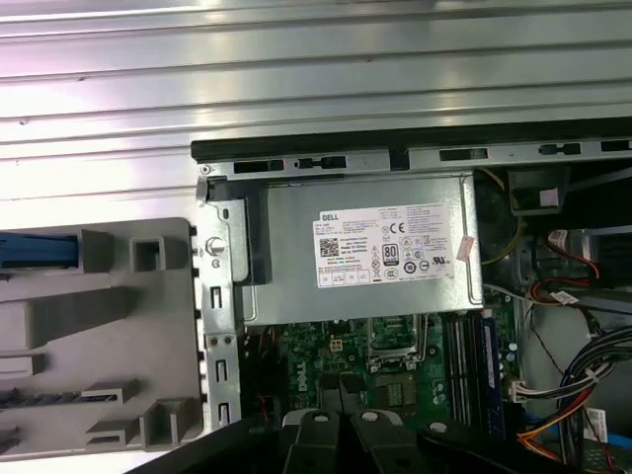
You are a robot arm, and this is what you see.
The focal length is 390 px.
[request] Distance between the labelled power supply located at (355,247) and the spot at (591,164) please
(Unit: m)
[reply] 0.195 m
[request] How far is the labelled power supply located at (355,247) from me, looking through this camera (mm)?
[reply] 221 mm
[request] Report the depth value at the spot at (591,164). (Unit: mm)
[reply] 279 mm
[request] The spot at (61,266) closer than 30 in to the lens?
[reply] Yes
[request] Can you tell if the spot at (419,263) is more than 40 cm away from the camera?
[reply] No
